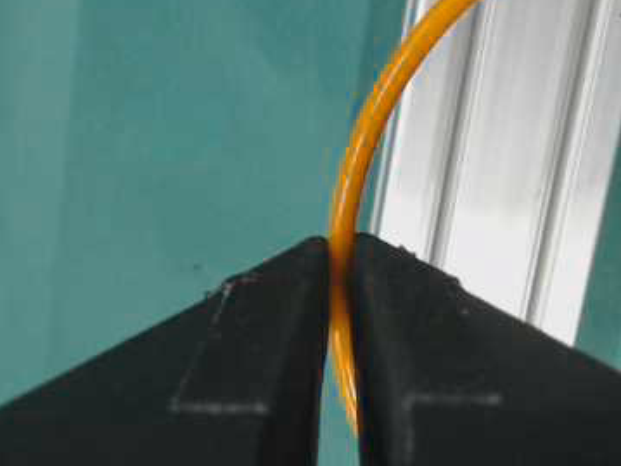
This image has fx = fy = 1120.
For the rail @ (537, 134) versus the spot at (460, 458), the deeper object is the rail @ (537, 134).
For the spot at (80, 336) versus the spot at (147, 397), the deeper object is the spot at (80, 336).
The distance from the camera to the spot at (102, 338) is 0.343 metres.
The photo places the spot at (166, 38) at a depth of 0.312 metres.
